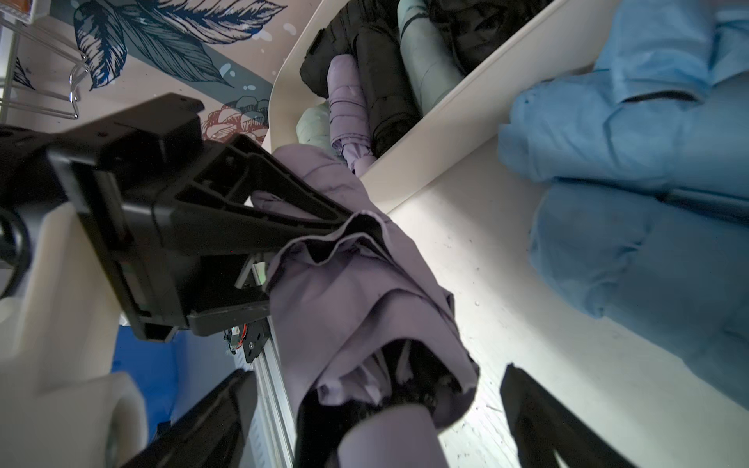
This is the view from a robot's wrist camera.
Best lateral move for the gripper to line up with the storage box at (446, 133): right.
toward the storage box at (446, 133), the camera-relative depth direction for the lilac umbrella at (356, 291): farther
Along the image's vertical axis, the storage box at (446, 133) is displaced from the lilac umbrella at (356, 291) in this direction: up.
